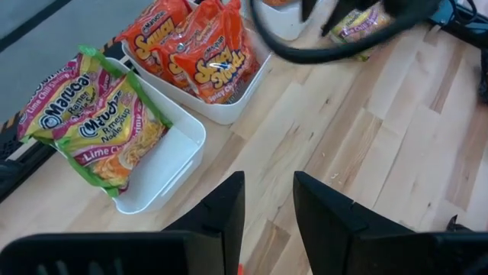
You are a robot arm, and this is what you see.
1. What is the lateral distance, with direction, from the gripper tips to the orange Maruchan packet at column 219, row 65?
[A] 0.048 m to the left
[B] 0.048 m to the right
[A] 0.048 m to the left
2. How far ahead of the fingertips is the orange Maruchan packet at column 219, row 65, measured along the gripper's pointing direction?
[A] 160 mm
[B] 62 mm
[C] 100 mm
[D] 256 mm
[D] 256 mm
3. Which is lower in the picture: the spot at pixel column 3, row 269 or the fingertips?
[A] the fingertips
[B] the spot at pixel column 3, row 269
[B] the spot at pixel column 3, row 269
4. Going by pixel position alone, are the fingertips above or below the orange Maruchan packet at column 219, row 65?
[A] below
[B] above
[A] below
